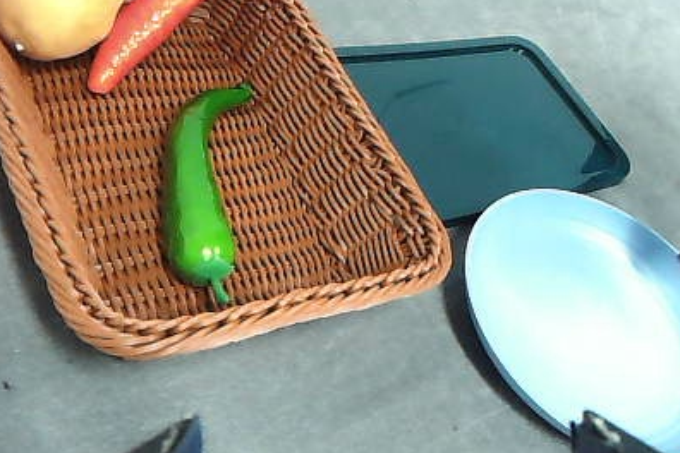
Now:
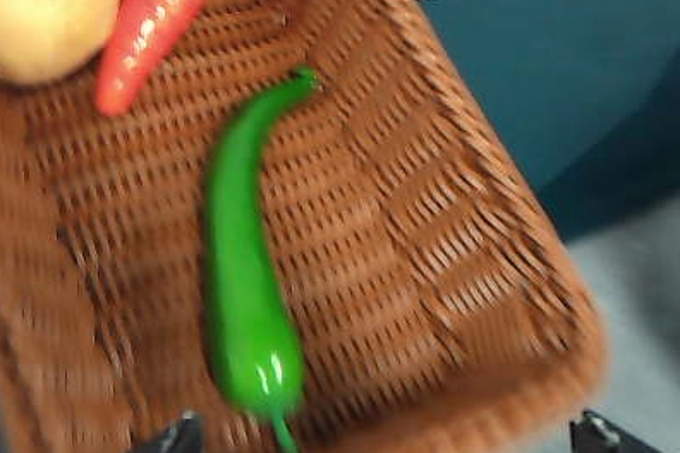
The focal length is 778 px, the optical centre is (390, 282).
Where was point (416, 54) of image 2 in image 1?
[327, 70]
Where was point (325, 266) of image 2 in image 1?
[251, 209]
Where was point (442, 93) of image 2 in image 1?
[344, 95]
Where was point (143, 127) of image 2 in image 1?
[120, 105]
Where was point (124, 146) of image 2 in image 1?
[105, 115]
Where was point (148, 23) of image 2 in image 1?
[136, 32]
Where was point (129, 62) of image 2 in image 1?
[119, 56]
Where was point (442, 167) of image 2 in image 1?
[340, 145]
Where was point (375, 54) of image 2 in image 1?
[296, 74]
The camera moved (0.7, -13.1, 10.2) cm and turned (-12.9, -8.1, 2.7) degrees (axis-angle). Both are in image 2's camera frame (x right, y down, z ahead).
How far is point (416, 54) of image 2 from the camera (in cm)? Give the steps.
Same point in image 1: (327, 70)
Lens distortion: small
With the camera's turn undone = (327, 70) rotated by (12.9, 8.1, -2.7) degrees = (422, -133)
Disparity in y = -133 - 54 = -187 px
Pixels from centre = -133 - 282 = -415 px
Depth = (focal length * move down - pixels from centre * move ahead) / disparity = (778 * (-13.1) - (-415) * 10.2) / (-187) = (-10191.8 - (-4233)) / (-187) = -5958.8 / (-187) = 31.9 cm
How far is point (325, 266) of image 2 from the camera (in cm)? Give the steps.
Same point in image 1: (251, 209)
Lens distortion: small
With the camera's turn undone = (251, 209) rotated by (12.9, 8.1, -2.7) degrees = (351, 32)
Disparity in y = 32 - 266 = -234 px
Pixels from centre = 32 - 282 = -250 px
Depth = (focal length * move down - pixels from centre * move ahead) / disparity = (778 * (-13.1) - (-250) * 10.2) / (-234) = (-10191.8 - (-2550)) / (-234) = -7641.8 / (-234) = 32.7 cm
